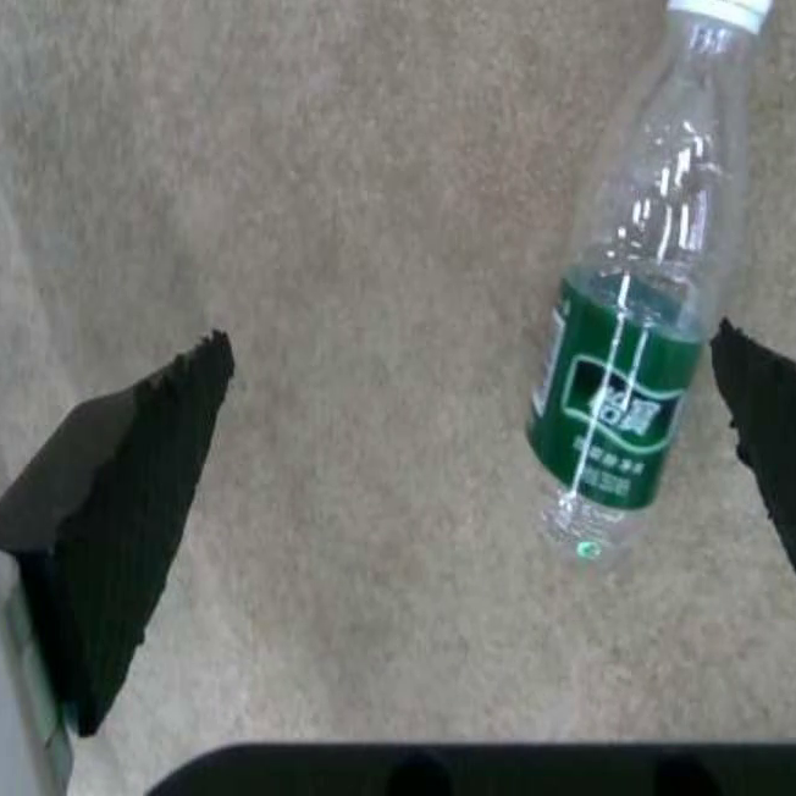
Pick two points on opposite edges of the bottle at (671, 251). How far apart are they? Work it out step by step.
Real span ≈ 6.2 cm
Edge pixels: (578, 227), (734, 268)
Span in pixels = √((734 − 578)² + (268 − 227)²) = 161 px
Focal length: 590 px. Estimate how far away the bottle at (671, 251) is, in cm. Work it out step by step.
Depth = focal length × real span / span in pixels = 590 × 6.2 / 161 = 22.7 cm
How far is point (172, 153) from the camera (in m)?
0.35
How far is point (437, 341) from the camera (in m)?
0.32
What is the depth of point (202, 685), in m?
0.49
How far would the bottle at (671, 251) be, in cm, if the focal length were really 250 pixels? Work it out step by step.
Depth = focal length × real span / span in pixels = 250 × 6.2 / 161 = 9.6 cm
